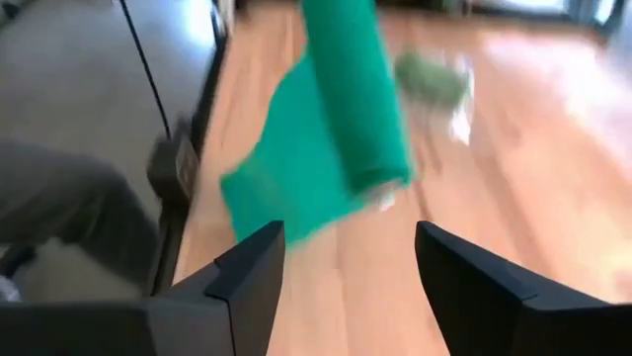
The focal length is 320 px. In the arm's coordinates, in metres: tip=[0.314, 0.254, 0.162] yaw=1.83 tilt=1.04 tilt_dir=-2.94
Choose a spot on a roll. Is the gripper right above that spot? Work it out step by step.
Roll: at (355, 99)
Going straight down, the gripper lands at: (316, 344)
Gap right in the image: about 0.002 m
Gap up in the image: about 0.049 m
Image right, in the arm's axes = (cos(yaw), sin(yaw)) = (cos(1.83), sin(1.83)) = (-0.256, 0.967)
Image up, in the arm's axes = (-sin(yaw), cos(yaw)) = (-0.967, -0.256)
Move = gap right * image right + gap up * image up = 0.002 * (-0.256, 0.967) + 0.049 * (-0.967, -0.256) = (-0.048, -0.011) m
Target = tip + move = (0.314, 0.254) + (-0.048, -0.011) = (0.266, 0.243) m
Length of the move = sqrt((-0.048)^2 + (-0.011)^2) = 0.049 m
Lined up (within 0.02 m)? 0.049 >= 0.02, so no
